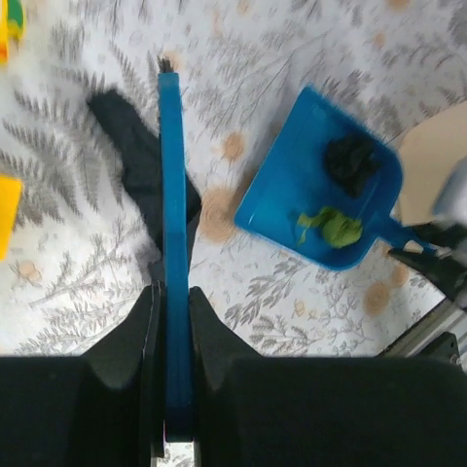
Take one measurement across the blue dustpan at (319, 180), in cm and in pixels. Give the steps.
Physical size: about 14.4 cm
Endpoints: (268, 153), (412, 231)
Size in pixels = sqrt((412 - 268)^2 + (231 - 153)^2) = 164 px
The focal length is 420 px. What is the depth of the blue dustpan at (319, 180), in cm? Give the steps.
Distance from the camera = focal length * physical size / size in pixels = 420 * 14.4 / 164 = 36.9 cm
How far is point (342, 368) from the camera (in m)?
0.034
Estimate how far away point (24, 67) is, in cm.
26.2
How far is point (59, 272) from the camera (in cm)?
29.1
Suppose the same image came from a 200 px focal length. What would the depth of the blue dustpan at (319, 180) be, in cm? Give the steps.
Distance from the camera = focal length * physical size / size in pixels = 200 * 14.4 / 164 = 17.6 cm
